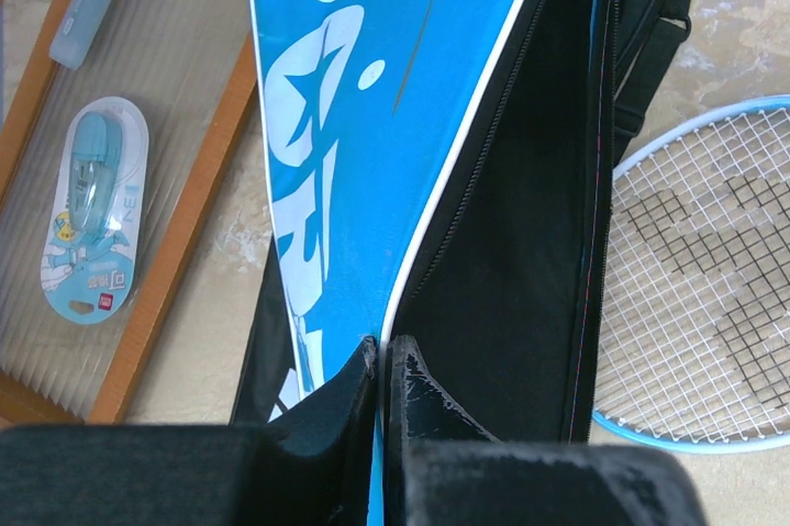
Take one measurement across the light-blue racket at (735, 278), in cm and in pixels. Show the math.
True size ≈ 20.8 cm
Edges: (735, 104), (735, 450)
Size in pixels = 450 − 104 = 346 px
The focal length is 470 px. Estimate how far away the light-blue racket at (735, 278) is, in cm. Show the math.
Distance = focal length × true size / size in pixels = 470 × 20.8 / 346 = 28.3 cm
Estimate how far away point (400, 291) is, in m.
0.135
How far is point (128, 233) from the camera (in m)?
0.340
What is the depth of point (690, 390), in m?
0.288
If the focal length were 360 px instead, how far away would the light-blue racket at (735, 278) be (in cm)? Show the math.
Distance = focal length × true size / size in pixels = 360 × 20.8 / 346 = 21.6 cm
